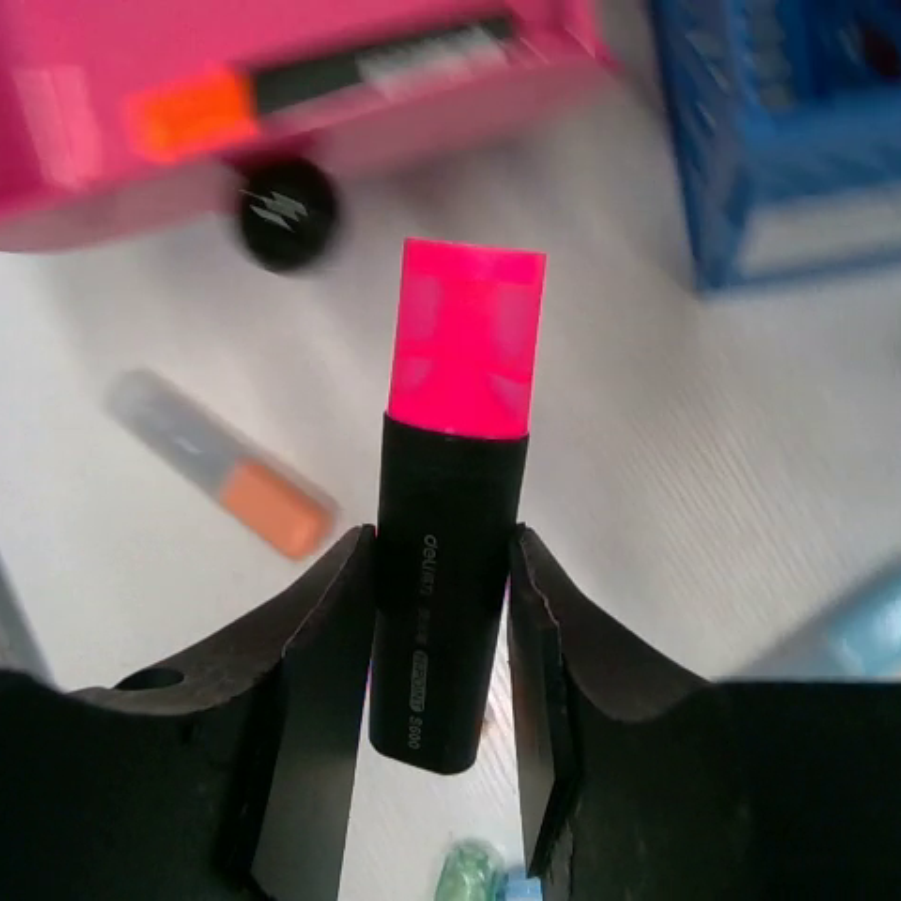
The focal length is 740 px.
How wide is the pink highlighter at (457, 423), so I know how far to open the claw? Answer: The physical width of the pink highlighter at (457, 423) comes out to 26 millimetres.
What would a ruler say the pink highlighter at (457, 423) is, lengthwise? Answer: Physically, the pink highlighter at (457, 423) is about 100 millimetres in length.
